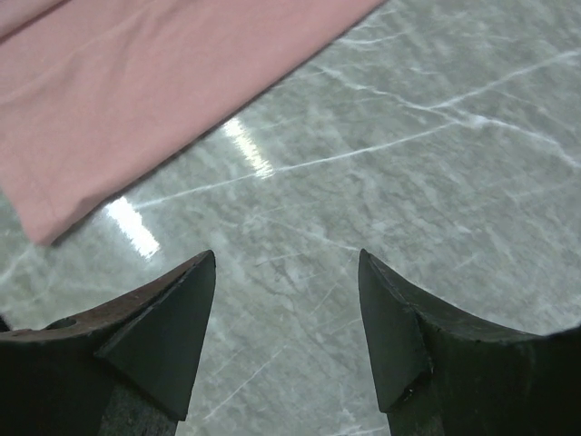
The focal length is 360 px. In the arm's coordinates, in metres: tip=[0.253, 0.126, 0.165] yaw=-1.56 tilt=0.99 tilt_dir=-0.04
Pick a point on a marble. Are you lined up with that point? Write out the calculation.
Marble: pixel (420, 145)
Going straight down, the gripper lands at: (279, 258)
Error right in the image ≈ 0.128 m
Error up in the image ≈ 0.103 m
Image right, in the arm's axes = (cos(yaw), sin(yaw)) = (cos(-1.56), sin(-1.56)) = (0.011, -1.000)
Image up, in the arm's axes = (-sin(yaw), cos(yaw)) = (1.000, 0.011)
Move = error right × image right + error up × image up = 0.128 × (0.011, -1.000) + 0.103 × (1.000, 0.011) = (0.104, -0.127) m
New position = tip + move = (0.253, 0.126) + (0.104, -0.127) = (0.357, -0.001) m
Length of the move = √(0.104² + (-0.127)²) = 0.164 m
Lined up (within 0.02 m)? 0.164 ≥ 0.02, so no
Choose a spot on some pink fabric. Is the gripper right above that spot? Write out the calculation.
Pink fabric: pixel (112, 84)
Going straight down, the gripper lands at: (279, 258)
Error right in the image ≈ -0.146 m
Error up in the image ≈ 0.151 m
Image right, in the arm's axes = (cos(yaw), sin(yaw)) = (cos(-1.56), sin(-1.56)) = (0.011, -1.000)
Image up, in the arm's axes = (-sin(yaw), cos(yaw)) = (1.000, 0.011)
Move = error right × image right + error up × image up = -0.146 × (0.011, -1.000) + 0.151 × (1.000, 0.011) = (0.149, 0.148) m
New position = tip + move = (0.253, 0.126) + (0.149, 0.148) = (0.402, 0.274) m
Length of the move = √(0.149² + 0.148²) = 0.210 m
Lined up (within 0.02 m)? 0.210 ≥ 0.02, so no
